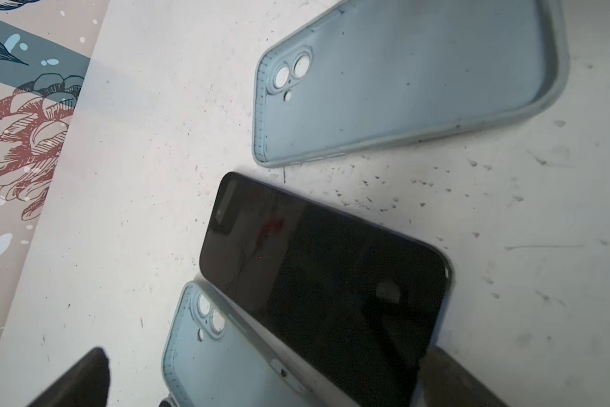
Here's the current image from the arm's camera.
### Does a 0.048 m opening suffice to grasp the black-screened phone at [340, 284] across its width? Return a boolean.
false

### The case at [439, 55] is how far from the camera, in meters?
around 0.142 m

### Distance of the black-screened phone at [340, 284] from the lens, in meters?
around 0.150 m

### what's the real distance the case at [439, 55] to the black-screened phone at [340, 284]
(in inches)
around 4.3 in

